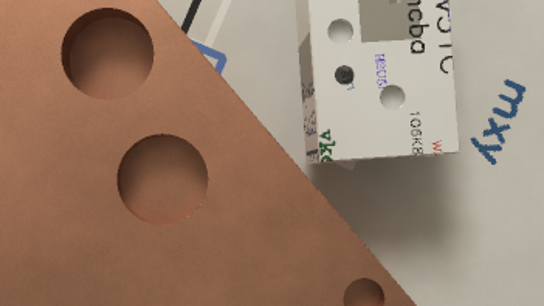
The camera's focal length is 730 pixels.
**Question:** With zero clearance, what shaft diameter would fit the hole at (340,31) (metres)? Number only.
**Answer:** 0.010

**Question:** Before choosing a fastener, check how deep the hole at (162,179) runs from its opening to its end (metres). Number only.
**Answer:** 0.010

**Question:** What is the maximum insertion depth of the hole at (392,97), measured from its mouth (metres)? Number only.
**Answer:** 0.004

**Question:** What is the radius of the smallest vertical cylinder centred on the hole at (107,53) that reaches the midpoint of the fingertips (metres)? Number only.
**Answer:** 0.088

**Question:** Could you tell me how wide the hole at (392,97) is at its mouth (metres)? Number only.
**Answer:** 0.010

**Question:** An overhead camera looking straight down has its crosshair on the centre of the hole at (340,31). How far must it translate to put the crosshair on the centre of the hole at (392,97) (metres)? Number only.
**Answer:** 0.032

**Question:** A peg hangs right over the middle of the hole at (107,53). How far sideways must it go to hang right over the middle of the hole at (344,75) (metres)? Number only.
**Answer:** 0.088

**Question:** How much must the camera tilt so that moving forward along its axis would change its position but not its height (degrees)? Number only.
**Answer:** 85

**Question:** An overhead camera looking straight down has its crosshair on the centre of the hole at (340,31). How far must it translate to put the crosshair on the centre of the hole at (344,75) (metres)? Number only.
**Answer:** 0.017

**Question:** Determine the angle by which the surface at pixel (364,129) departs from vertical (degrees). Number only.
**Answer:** 90

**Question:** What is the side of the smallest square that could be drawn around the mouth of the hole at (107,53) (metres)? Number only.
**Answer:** 0.032

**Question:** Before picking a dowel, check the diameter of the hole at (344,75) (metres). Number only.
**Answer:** 0.008

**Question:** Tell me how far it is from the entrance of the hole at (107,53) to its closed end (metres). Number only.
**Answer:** 0.015

